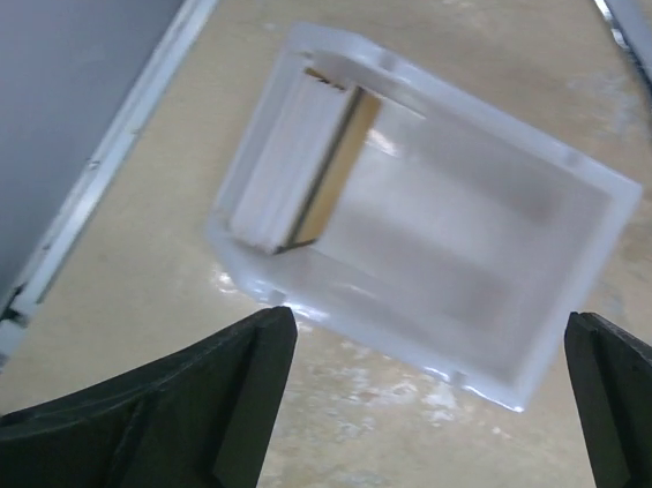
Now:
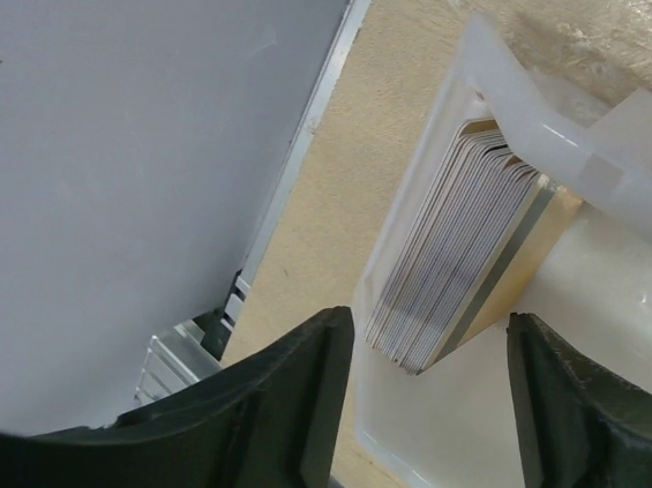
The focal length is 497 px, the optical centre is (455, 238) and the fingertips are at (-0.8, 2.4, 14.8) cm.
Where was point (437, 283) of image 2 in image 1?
[290, 171]
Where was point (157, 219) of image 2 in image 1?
out of view
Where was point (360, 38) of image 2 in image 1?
[195, 49]
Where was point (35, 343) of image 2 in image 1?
out of view
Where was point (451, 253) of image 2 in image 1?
[300, 147]
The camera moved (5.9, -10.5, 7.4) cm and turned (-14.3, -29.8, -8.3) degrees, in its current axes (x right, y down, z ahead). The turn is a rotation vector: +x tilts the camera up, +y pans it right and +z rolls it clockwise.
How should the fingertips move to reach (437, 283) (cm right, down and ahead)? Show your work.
Match in image 1: (290, 171)
Lens distortion: small
Corrected for the turn = (290, 171) rotated by (14.3, 29.8, 8.3) degrees = (575, 34)
Disparity in y = 34 − 283 = -249 px
Pixels from centre = 34 − 238 = -204 px
Depth = (focal length × move down − pixels from centre × move ahead) / disparity = (497 × (-10.5) − (-204) × 7.4) / (-249) = (-5218.5 − (-1509.6)) / (-249) = -3708.9 / (-249) = 14.9 cm
Right of the camera = (x − centre x) × depth / focal length = (437 − 455) × 14.9 / 497 = -0.5 cm
Down from the camera = (y − centre y) × depth / focal length = (283 − 238) × 14.9 / 497 = 1.3 cm
From the fingertips = (right, down, depth) − fingertips = (-0.5, 1.3, 14.9) − (-0.8, 2.4, 14.8) = (0.3, -1.1, 0.1) cm
Is that point where the fingertips would close? maybe
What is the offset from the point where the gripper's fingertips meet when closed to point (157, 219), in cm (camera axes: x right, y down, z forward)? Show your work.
Match in image 1: out of view, so can't triangulate
Depth by eye ≈ 25.2 cm
Right of the camera ≈ -15.3 cm
Down from the camera ≈ -1.0 cm
From the fingertips = (right, down, depth) − fingertips = (-15.3, -1.0, 25.2) − (-0.8, 2.4, 14.8) = (-14.5, -3.4, 10.4) cm
Is that point where the fingertips would close? no
